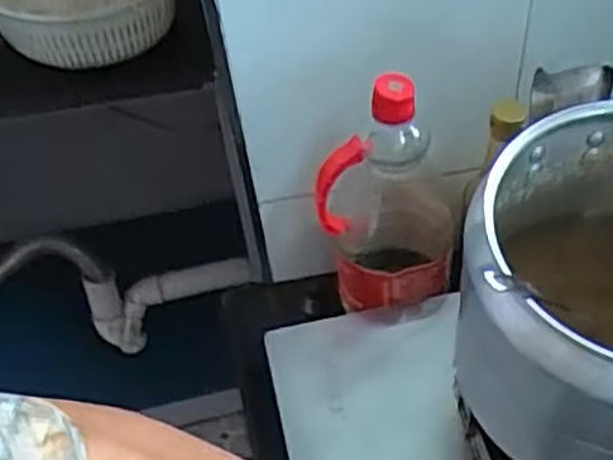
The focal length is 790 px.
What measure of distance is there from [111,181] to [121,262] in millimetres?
390

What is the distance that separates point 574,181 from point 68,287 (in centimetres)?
108.9

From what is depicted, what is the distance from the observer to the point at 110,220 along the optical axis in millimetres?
1795

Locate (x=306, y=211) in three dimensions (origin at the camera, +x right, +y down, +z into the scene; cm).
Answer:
(0.4, -1.6, 80.5)

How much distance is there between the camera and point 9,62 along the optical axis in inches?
40.02

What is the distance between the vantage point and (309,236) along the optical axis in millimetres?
829

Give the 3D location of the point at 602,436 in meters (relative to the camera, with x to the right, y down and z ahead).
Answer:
(0.180, 0.126, 0.450)

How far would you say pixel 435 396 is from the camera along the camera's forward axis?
0.91 m

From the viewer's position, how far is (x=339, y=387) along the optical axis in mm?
934

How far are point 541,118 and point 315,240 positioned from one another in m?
0.35

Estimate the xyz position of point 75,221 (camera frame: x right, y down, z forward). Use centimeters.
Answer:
(-47.1, -0.7, 179.8)

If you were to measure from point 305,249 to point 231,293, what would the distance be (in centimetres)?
17.8

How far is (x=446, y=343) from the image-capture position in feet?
2.92

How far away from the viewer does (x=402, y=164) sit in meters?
0.67

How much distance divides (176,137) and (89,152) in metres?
0.23

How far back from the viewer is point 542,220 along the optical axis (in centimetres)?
62.7

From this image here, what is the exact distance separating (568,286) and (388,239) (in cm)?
21.5

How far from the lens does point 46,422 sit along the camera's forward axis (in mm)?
336

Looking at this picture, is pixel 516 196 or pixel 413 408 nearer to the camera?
pixel 516 196
